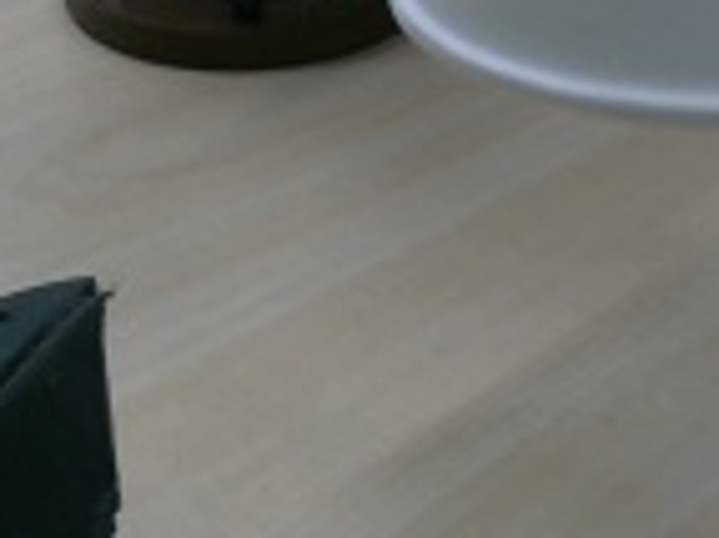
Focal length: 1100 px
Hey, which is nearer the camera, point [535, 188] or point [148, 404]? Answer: Point [148, 404]
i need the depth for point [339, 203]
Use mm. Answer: About 238 mm
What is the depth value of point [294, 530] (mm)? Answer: About 172 mm
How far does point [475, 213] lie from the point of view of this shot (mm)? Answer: About 234 mm
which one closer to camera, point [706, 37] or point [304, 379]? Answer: Point [706, 37]
